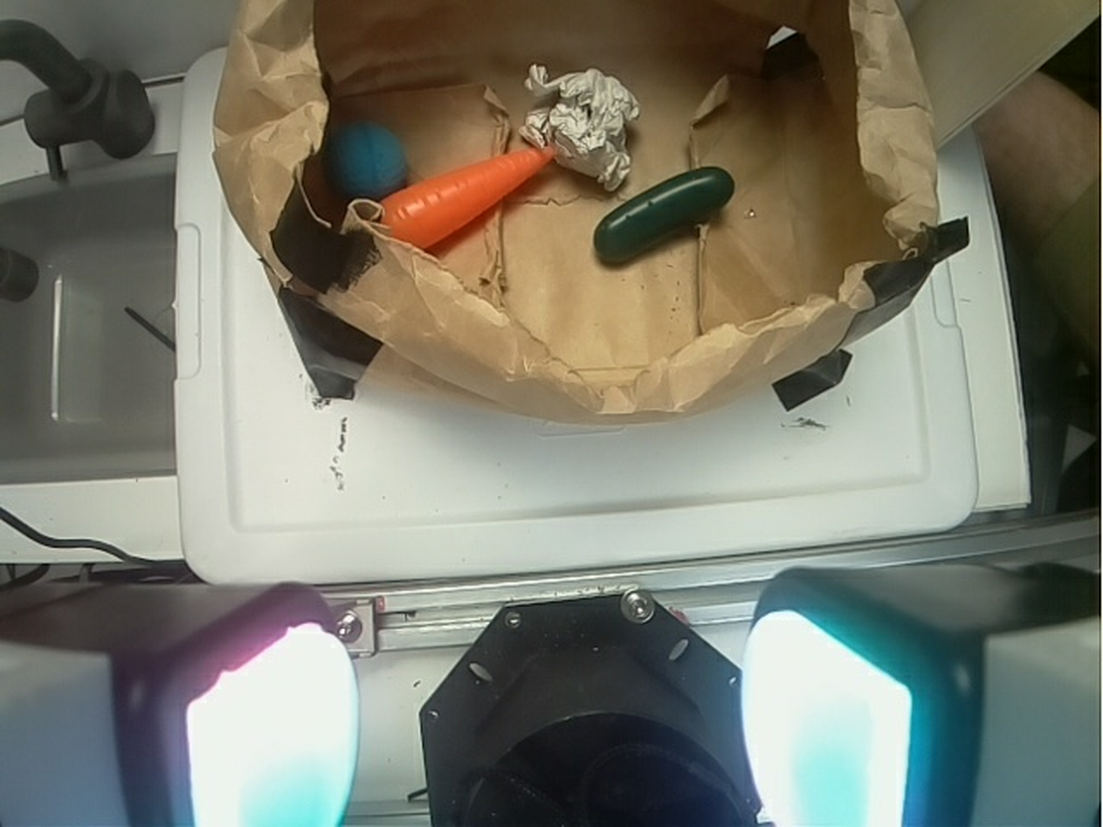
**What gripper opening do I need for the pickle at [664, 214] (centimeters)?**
About 2.6 cm

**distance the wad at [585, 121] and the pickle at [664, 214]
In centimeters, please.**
About 5.7 cm

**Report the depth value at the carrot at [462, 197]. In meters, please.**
About 0.277 m

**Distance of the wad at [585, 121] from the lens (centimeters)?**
About 26.3 cm

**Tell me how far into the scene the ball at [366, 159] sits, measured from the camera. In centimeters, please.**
About 27.4 cm

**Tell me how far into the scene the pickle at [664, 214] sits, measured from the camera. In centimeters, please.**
About 26.9 cm

